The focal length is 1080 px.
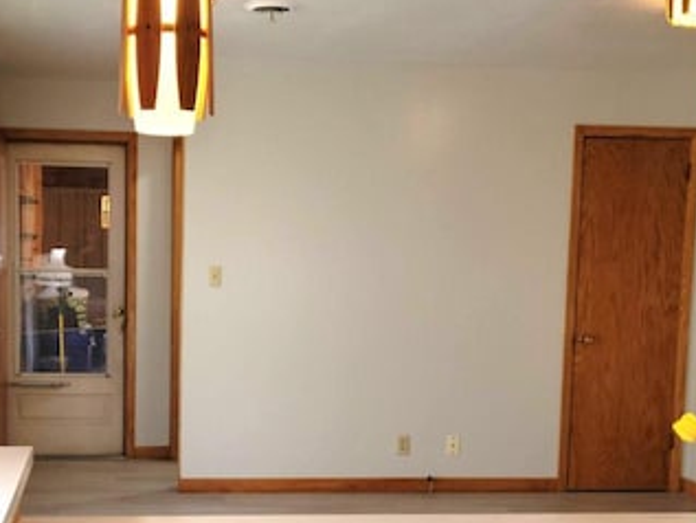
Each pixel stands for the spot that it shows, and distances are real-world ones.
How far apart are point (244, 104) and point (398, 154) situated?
89cm

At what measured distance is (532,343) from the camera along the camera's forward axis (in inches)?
245

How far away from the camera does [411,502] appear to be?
229 inches

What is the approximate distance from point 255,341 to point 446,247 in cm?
119

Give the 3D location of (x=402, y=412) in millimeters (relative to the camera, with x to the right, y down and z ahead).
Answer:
(306, 848, 6091)

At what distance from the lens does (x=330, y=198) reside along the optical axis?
19.6ft

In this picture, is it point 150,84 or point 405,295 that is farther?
point 405,295

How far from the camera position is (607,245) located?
6.34m

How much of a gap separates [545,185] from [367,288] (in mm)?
1148

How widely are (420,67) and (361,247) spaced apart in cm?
102

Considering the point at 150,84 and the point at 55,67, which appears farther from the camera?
the point at 55,67

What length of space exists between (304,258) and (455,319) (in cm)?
93

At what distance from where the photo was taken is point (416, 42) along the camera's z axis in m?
5.44

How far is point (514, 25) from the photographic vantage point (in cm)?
505

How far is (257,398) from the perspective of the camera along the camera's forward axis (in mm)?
5929

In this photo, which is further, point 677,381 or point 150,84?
point 677,381

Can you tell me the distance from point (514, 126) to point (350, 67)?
0.98 meters

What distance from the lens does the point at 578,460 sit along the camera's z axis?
632cm

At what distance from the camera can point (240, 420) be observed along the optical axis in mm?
5914

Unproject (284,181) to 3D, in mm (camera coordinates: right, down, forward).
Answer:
(-351, -432, 5932)

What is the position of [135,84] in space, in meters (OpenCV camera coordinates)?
(-0.38, -0.32, 1.93)
